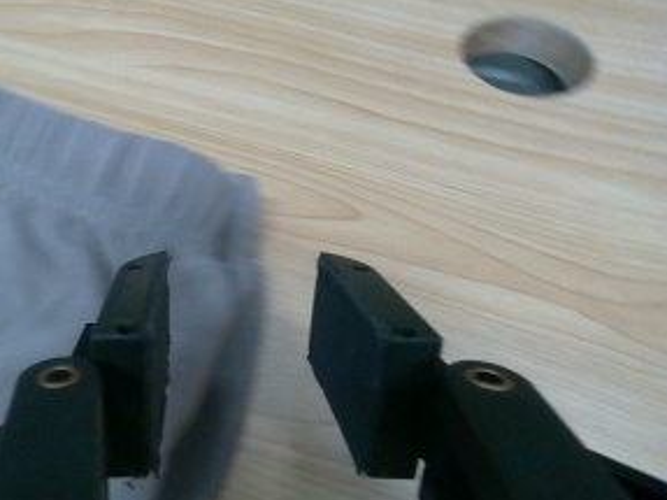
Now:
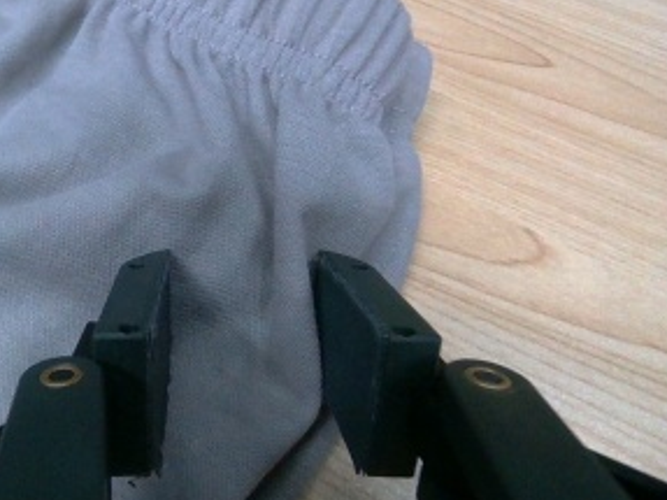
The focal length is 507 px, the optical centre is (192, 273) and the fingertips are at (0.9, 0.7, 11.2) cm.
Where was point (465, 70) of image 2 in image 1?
[286, 232]
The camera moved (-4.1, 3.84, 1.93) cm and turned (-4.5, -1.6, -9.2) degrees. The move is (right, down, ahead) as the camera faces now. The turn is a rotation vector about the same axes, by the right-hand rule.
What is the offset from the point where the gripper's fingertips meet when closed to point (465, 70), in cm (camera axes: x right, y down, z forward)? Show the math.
Same point in image 1: (286, 232)
Lens distortion: small
Without the rotation = (286, 232) rotated by (4.5, 1.6, 9.2) degrees = (310, 208)
Parallax in x = 310 − 465 = -155 px
Pixels from centre = 310 − 192 = 118 px
Depth = (focal length × move right − pixels from centre × move ahead) / parallax = (507 × (-4.1) − 118 × 1.93) / (-155) = (-2078.7 − 227.74) / (-155) = -2306.44 / (-155) = 14.9 cm
Right of the camera = (x − centre x) × depth / focal length = (465 − 192) × 14.9 / 507 = 8.0 cm
Down from the camera = (y − centre y) × depth / focal length = (70 − 273) × 14.9 / 507 = -6.0 cm
Offset = (right, down, depth) − fingertips = (8.0, -6.0, 14.9) − (0.9, 0.7, 11.2) = (7.1, -6.7, 3.7) cm
Between the fingers? no
